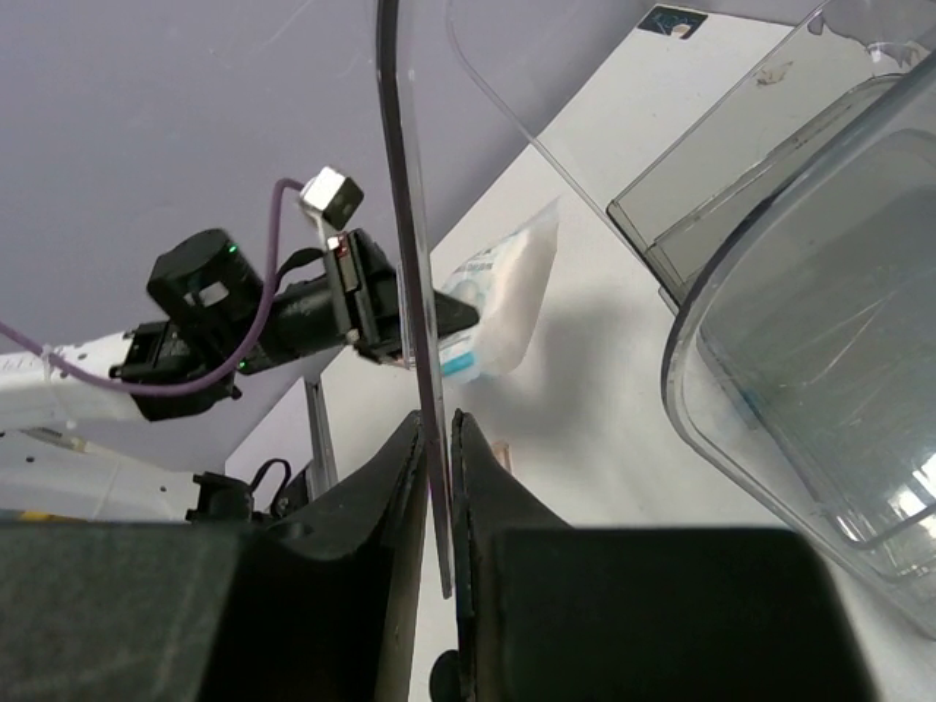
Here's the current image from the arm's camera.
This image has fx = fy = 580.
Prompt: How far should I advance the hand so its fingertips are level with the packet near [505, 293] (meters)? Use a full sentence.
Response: The approach-axis offset between the TCP and the packet near [505, 293] is 0.212 m.

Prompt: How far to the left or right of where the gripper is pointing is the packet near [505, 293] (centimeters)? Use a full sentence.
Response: The lateral shift required before the jaws line up with the packet near [505, 293] is 3.1 cm to the right.

